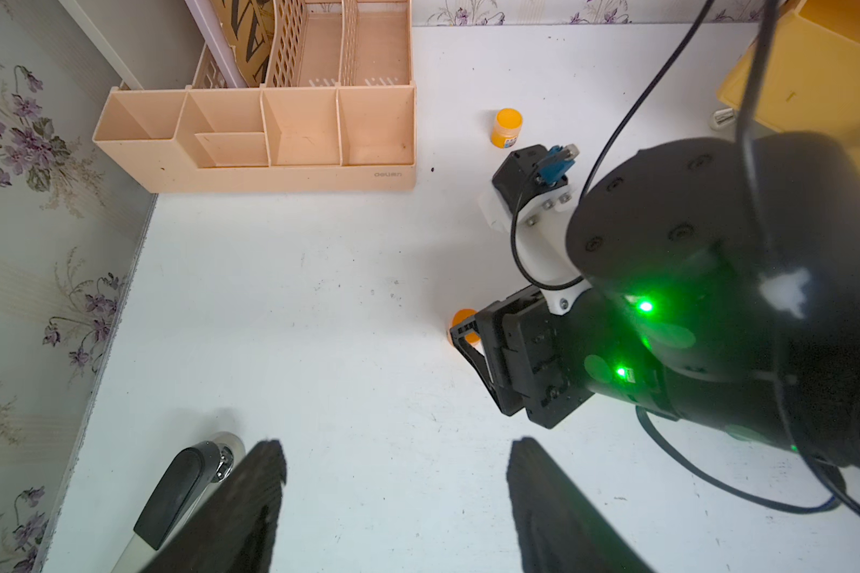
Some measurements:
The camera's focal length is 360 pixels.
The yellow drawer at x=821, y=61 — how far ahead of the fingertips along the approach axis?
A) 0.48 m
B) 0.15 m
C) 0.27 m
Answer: C) 0.27 m
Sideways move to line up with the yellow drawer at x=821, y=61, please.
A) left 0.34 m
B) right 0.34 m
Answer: B) right 0.34 m
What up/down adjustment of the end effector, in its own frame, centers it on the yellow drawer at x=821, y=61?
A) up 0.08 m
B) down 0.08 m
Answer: A) up 0.08 m
